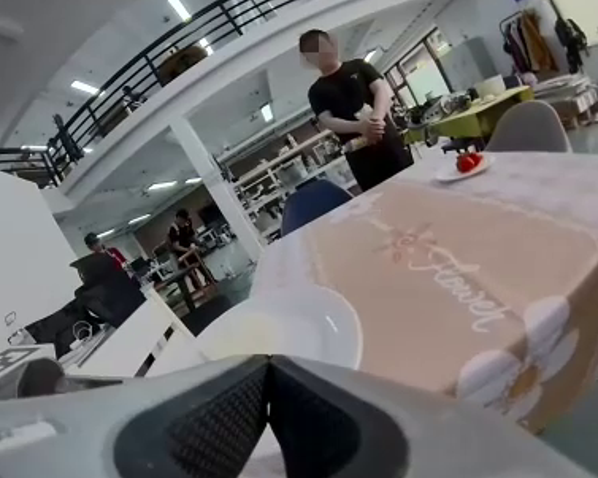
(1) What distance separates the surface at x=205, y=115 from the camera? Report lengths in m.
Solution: 3.347
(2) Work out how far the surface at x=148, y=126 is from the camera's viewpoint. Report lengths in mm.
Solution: 2655
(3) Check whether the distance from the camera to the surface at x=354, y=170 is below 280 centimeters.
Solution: Yes.
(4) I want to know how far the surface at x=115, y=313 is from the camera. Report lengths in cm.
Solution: 100.4
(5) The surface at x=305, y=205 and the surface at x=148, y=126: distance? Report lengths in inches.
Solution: 110.6
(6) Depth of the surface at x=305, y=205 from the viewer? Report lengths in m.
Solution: 1.249
